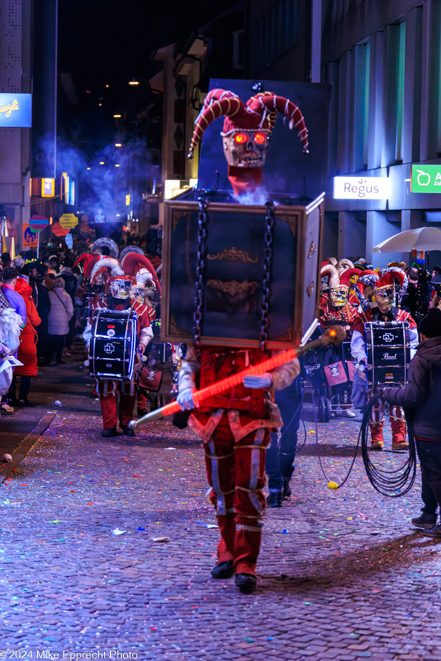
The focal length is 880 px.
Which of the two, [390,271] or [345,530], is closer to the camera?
[345,530]

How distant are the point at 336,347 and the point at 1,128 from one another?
2541cm

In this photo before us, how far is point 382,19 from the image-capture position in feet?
79.5

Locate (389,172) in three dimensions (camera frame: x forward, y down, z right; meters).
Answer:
(23.84, -4.31, 4.59)

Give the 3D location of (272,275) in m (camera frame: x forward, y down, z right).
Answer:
(5.35, -0.33, 0.32)

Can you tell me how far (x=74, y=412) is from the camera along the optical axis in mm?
12234

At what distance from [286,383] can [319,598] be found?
131cm

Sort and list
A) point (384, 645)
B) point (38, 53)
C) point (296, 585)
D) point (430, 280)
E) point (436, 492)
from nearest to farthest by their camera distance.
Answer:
point (384, 645) → point (296, 585) → point (436, 492) → point (430, 280) → point (38, 53)

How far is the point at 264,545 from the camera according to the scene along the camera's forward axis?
6.36 m

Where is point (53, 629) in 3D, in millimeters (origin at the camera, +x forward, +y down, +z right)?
(4738, 1615, -904)

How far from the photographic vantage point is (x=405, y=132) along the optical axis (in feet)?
73.7

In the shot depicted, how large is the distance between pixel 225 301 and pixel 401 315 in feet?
16.6

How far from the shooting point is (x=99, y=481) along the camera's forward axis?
27.2ft

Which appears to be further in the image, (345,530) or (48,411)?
(48,411)

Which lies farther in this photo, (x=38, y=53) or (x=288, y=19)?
(x=38, y=53)

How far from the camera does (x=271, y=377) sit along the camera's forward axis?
5.37 meters

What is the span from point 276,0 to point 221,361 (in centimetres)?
3337

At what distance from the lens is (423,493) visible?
687 centimetres

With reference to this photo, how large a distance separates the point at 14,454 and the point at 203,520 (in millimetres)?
3114

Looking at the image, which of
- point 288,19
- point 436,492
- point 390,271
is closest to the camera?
point 436,492

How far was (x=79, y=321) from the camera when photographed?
19891mm

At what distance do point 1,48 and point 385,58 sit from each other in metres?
16.6

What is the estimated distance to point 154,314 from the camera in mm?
11117
